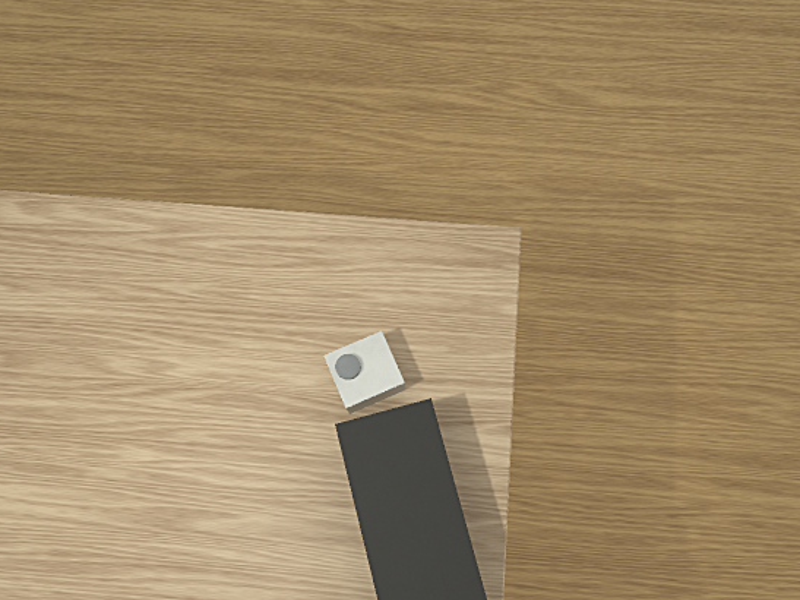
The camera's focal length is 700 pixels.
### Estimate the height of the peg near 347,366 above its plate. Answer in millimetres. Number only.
7

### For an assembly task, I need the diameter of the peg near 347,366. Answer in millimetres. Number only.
26

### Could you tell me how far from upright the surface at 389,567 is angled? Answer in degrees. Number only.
90

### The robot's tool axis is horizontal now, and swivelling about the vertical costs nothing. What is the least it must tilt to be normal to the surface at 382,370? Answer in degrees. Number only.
90

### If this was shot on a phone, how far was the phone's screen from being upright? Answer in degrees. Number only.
73

